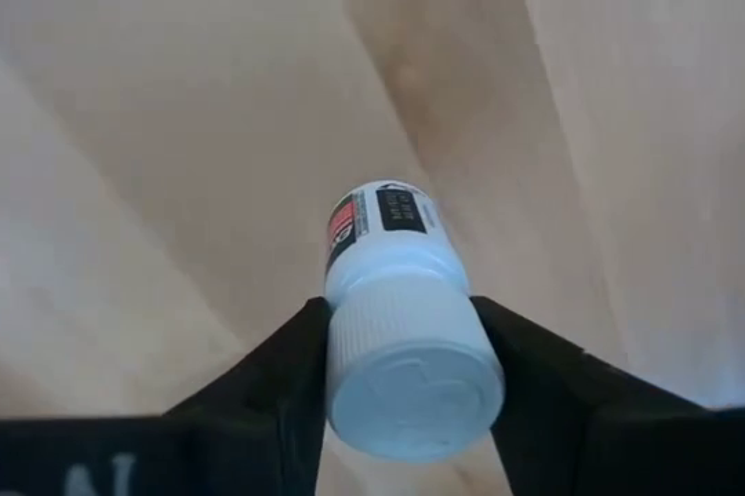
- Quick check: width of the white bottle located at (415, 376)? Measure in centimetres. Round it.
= 3
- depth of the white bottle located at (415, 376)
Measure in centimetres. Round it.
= 7
